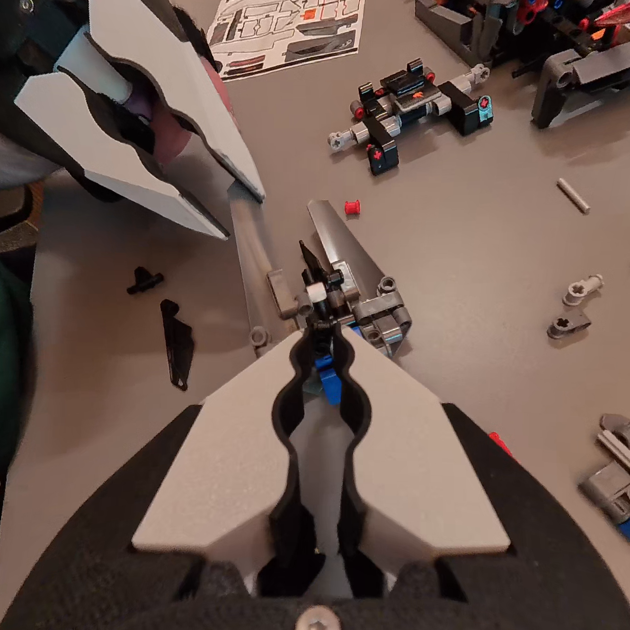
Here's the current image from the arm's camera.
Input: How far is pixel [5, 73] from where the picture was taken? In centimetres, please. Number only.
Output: 18.2
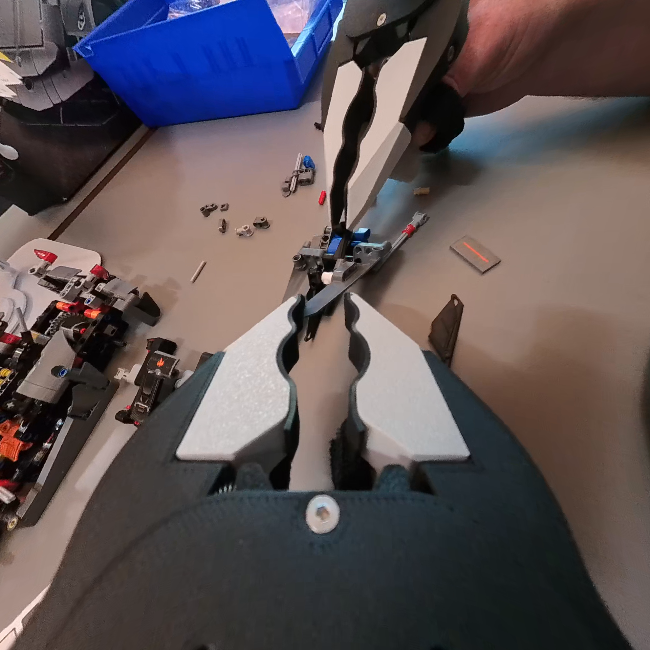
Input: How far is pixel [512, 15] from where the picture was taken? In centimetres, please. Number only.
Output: 15.7
